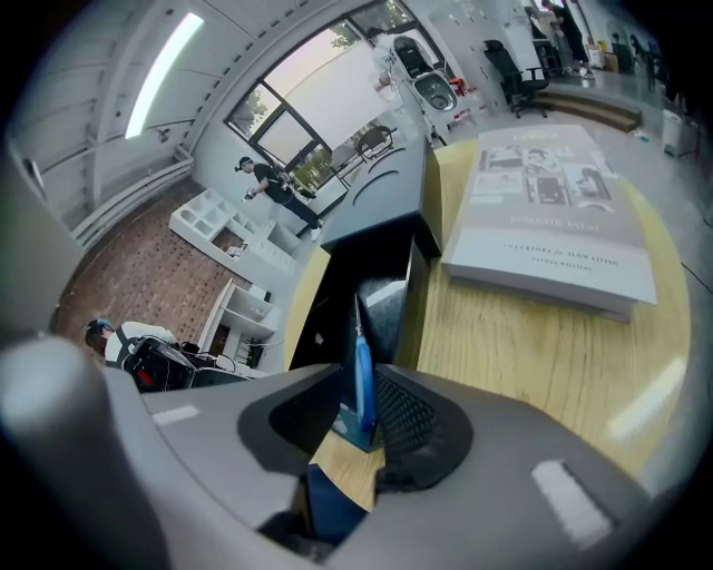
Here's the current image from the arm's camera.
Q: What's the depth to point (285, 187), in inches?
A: 79
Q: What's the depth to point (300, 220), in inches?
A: 116
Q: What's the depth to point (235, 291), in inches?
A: 66
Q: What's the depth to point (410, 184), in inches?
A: 6
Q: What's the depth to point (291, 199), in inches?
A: 86
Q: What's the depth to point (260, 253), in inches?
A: 83
